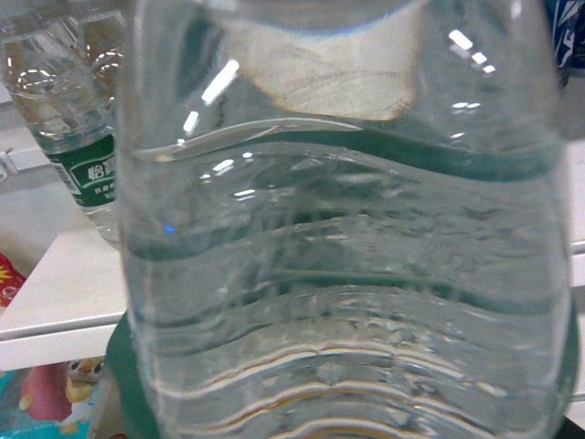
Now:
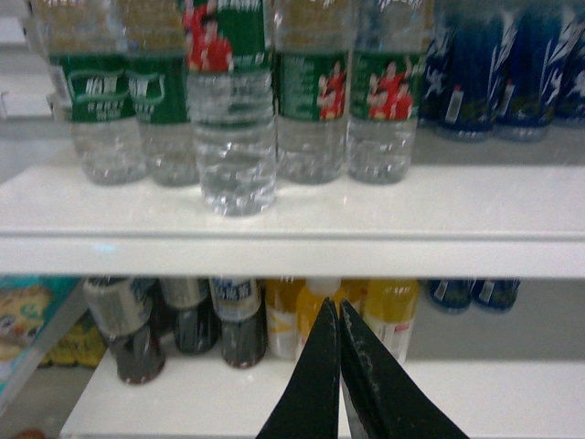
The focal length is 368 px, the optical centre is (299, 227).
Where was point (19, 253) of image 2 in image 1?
[73, 342]
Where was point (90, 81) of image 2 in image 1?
[90, 169]
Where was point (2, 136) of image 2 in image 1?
[18, 187]
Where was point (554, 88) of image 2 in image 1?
[566, 46]
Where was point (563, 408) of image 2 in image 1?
out of view
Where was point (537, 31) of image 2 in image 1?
out of view
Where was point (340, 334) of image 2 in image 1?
on the gripper
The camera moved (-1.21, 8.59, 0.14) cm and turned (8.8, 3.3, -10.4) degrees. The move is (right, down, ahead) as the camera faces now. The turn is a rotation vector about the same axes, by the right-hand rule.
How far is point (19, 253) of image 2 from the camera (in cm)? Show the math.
Match in image 1: (73, 342)
Lens distortion: small
Without the rotation = (73, 342) rotated by (-8.8, -3.3, 10.4) degrees = (5, 363)
Disparity in y = 363 - 253 = 110 px
Pixels from centre = 363 - 227 = 136 px
Depth = (focal length * move down - pixels from centre * move ahead) / disparity = (368 * 8.59 - 136 * 0.14) / 110 = (3161.12 - 19.04) / 110 = 3142.08 / 110 = 28.6 cm
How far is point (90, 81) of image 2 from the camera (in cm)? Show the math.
Match in image 1: (90, 169)
Lens distortion: small
Without the rotation = (90, 169) rotated by (-8.8, -3.3, 10.4) degrees = (75, 186)
Disparity in y = 186 - 81 = 105 px
Pixels from centre = 186 - 227 = -41 px
Depth = (focal length * move down - pixels from centre * move ahead) / disparity = (368 * 8.59 - (-41) * 0.14) / 105 = (3161.12 - (-5.74)) / 105 = 3166.86 / 105 = 30.2 cm
